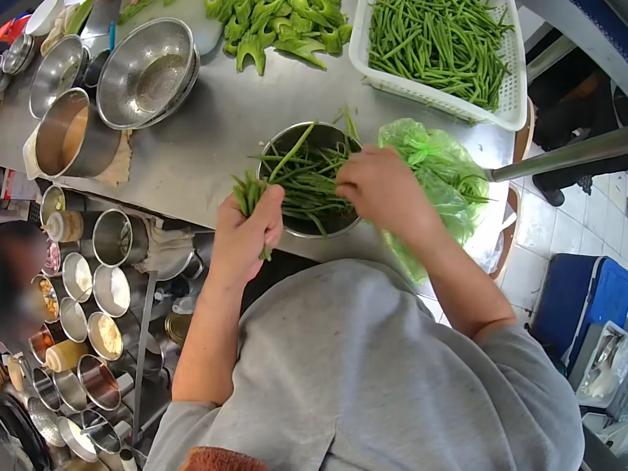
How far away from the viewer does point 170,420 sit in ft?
0.88

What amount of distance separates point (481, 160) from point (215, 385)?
56.2cm

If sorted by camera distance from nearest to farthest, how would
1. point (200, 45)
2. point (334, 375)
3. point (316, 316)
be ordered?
point (334, 375), point (316, 316), point (200, 45)

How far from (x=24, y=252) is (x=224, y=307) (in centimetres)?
80.6

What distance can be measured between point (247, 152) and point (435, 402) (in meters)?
0.46

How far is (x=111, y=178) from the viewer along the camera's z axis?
0.50 metres

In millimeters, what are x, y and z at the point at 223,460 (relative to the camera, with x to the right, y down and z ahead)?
(-45, 123, 119)

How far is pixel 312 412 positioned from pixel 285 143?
1.208ft

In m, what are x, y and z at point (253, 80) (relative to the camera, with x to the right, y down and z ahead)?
(-0.102, -0.292, 0.487)

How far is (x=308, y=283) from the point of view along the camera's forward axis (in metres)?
0.37

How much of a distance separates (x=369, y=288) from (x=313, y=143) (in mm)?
244

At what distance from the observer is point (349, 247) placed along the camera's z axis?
46.7 cm

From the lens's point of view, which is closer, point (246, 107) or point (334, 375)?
point (334, 375)

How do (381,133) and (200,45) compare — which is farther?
(200,45)

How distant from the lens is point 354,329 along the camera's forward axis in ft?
0.88

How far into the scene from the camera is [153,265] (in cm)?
54.3

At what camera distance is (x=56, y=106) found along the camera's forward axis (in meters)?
0.40

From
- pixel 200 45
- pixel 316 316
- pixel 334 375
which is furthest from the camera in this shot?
pixel 200 45

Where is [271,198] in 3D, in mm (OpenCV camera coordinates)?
(-43, -39, 301)

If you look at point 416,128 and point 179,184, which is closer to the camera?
point 416,128

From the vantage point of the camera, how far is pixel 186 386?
1.041 ft

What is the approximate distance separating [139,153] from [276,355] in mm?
490

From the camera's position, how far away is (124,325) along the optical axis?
56.0cm
